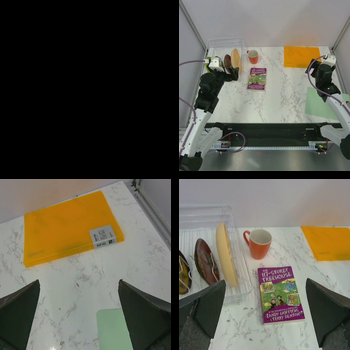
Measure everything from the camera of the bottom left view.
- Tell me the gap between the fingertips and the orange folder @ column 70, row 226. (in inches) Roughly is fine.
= 14
